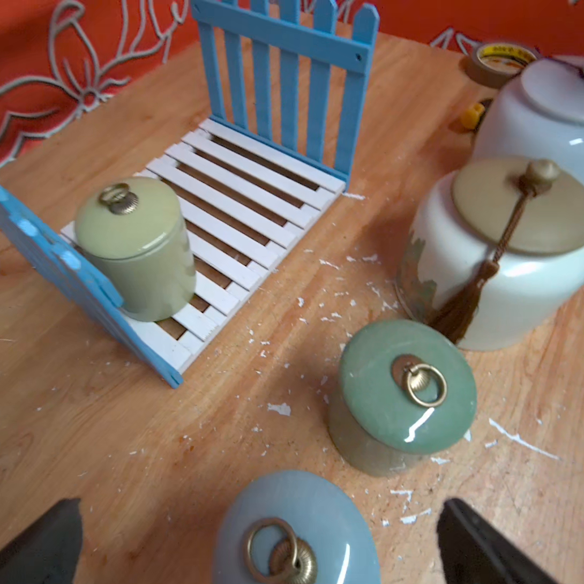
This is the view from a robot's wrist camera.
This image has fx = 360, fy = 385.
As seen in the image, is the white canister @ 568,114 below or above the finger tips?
Above
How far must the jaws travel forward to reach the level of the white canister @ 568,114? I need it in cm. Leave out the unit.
27
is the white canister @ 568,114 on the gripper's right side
Yes
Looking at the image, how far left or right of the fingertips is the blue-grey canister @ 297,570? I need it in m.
right: 0.02
